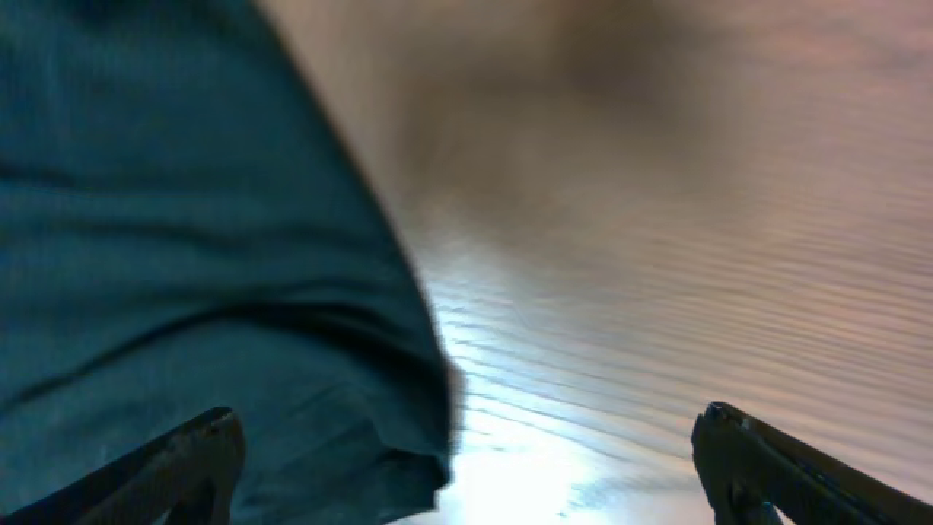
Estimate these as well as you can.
the navy cloth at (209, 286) distance from fingertips ... 0.164 m.
